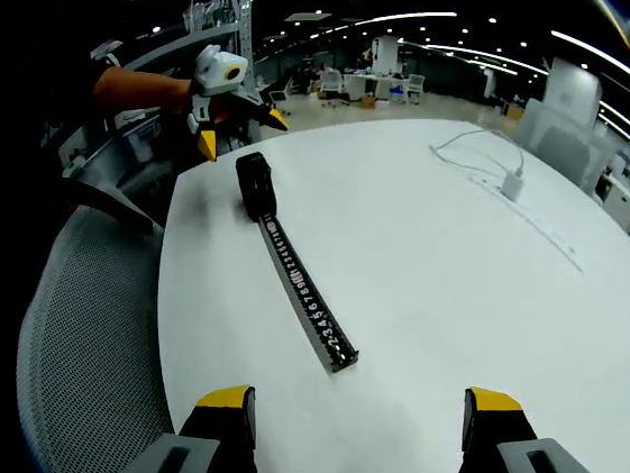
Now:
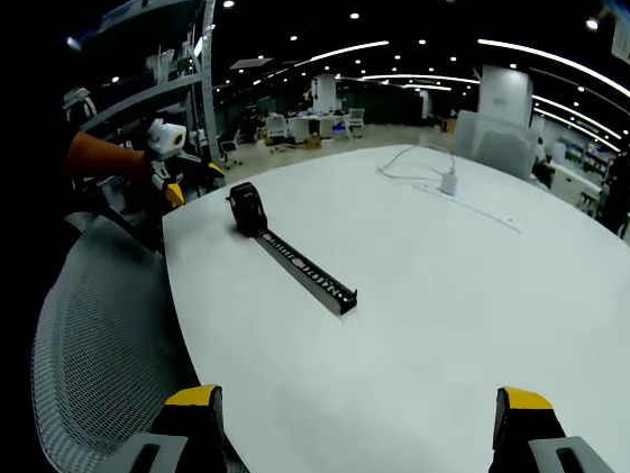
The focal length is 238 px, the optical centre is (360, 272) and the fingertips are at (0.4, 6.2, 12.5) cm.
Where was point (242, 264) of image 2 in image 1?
[236, 256]
